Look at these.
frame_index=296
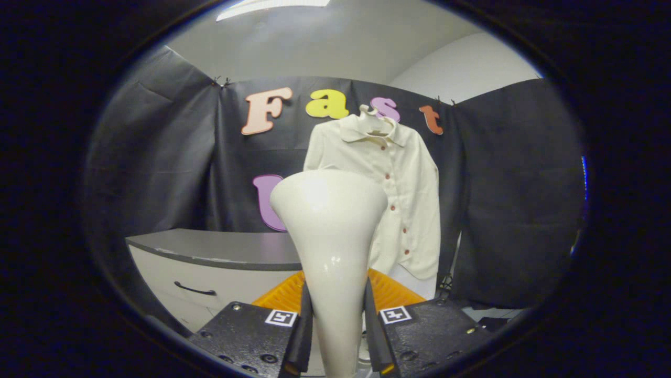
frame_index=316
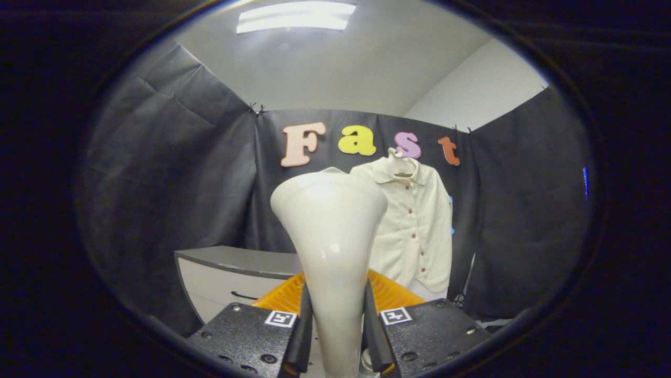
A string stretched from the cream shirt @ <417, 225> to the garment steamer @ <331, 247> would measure 521 mm.
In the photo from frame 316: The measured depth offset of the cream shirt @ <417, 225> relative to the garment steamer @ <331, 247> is 436 mm.
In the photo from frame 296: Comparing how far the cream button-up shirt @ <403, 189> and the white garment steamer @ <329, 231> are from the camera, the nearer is the white garment steamer.
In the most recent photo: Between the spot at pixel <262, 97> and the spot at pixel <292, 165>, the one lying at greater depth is the spot at pixel <262, 97>.
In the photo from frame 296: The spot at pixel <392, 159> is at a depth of 478 mm.
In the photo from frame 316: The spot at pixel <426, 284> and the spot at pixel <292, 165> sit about 876 mm from each other.
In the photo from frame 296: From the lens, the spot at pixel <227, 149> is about 650 mm away.
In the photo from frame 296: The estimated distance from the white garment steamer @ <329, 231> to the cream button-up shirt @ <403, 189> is 411 mm.
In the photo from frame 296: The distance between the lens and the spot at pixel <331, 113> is 803 mm.
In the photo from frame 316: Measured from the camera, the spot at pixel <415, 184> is 591 mm away.
